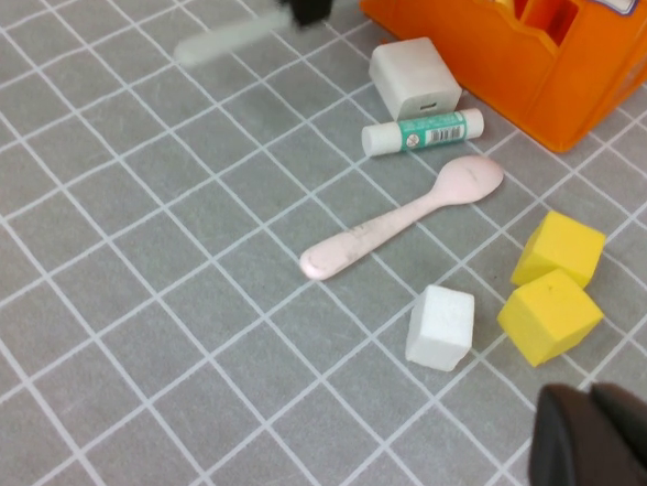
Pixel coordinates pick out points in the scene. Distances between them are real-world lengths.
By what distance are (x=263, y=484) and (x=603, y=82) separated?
0.314 meters

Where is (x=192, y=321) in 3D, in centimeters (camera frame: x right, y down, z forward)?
(-7.5, 4.5, 37.9)

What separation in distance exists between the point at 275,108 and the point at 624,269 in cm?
25.7

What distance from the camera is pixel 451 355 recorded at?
36.0 cm

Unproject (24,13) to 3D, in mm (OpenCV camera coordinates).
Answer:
(-219, -167, 494)

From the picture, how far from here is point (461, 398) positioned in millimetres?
371

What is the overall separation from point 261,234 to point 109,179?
104 mm

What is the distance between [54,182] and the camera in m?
0.419

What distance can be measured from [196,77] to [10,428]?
0.264 meters

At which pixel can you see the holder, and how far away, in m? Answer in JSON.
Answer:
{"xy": [543, 64], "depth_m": 0.445}

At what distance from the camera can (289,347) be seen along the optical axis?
37.7 cm

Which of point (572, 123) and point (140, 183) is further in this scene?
point (572, 123)

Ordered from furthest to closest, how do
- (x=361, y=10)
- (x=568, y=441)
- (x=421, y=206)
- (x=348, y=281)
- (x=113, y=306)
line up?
1. (x=361, y=10)
2. (x=421, y=206)
3. (x=348, y=281)
4. (x=113, y=306)
5. (x=568, y=441)

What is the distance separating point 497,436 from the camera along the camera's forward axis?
36.2cm

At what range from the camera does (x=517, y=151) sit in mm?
479

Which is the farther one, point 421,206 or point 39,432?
point 421,206

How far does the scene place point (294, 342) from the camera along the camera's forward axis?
37.9cm

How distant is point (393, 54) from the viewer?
474 millimetres
